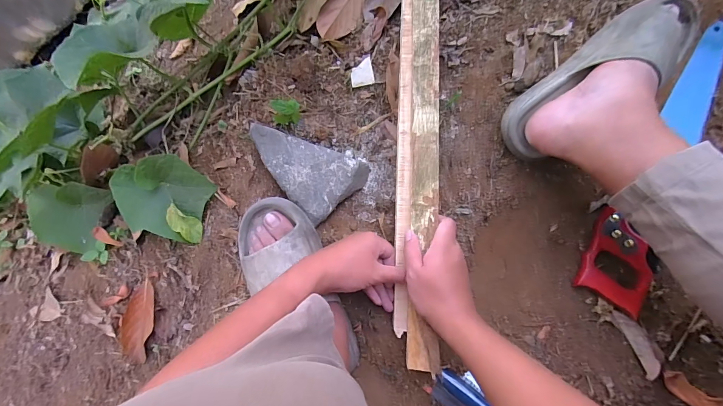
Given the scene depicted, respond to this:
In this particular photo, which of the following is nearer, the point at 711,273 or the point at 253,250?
the point at 711,273

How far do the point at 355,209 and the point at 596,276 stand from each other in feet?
1.194

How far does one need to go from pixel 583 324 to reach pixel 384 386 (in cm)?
30.9

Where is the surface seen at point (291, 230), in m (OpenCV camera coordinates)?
(-0.098, 0.038, 0.479)

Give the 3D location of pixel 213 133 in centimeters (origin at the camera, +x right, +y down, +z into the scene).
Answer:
(-26.5, -12.4, 61.9)

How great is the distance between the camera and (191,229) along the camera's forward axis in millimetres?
574

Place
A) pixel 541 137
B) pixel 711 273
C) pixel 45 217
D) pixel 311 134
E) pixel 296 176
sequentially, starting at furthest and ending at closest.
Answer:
pixel 45 217 > pixel 311 134 > pixel 296 176 > pixel 541 137 > pixel 711 273

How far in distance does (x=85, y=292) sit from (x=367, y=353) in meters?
0.552

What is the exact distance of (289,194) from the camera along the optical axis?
51.2 centimetres

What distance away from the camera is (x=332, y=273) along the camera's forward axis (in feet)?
1.349

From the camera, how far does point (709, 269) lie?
1.123 ft

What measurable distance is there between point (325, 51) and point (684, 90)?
1.907 ft

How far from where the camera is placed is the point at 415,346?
18.25 inches

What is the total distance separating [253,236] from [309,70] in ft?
0.985

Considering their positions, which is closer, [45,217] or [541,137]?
[541,137]

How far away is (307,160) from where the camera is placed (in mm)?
506

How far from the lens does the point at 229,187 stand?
0.570 metres

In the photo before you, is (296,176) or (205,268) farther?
(205,268)

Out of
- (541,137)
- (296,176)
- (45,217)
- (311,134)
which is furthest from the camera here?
(45,217)

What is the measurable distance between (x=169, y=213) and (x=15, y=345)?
0.473 m

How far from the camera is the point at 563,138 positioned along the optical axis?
43.6cm

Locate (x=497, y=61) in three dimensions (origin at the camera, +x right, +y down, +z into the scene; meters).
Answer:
(0.210, -0.219, 0.537)

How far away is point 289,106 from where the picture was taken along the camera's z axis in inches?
20.80
